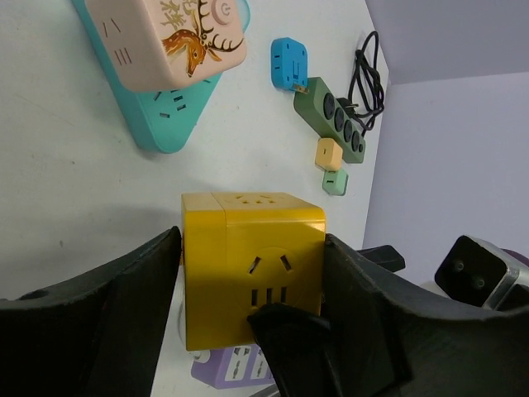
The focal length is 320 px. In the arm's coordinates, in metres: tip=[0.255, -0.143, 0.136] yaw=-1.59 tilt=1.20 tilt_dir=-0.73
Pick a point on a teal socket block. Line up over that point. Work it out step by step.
Teal socket block: pixel (335, 179)
Where the gripper would land: (250, 239)
Error right in the picture: about 0.386 m
Error up in the picture: about 0.014 m
Picture right, in the arm's axes = (cos(yaw), sin(yaw)) = (cos(-1.59), sin(-1.59)) = (-0.019, -1.000)
Picture up, in the arm's axes = (-sin(yaw), cos(yaw)) = (1.000, -0.019)
Move = error right * picture right + error up * picture up = 0.386 * (-0.019, -1.000) + 0.014 * (1.000, -0.019) = (0.007, -0.386) m
New position = tip + move = (0.255, -0.143) + (0.007, -0.386) = (0.262, -0.529) m
Distance to move = sqrt(0.007^2 + (-0.386)^2) = 0.386 m
Lined up before the move (within 0.02 m)? 0.386 >= 0.02, so no
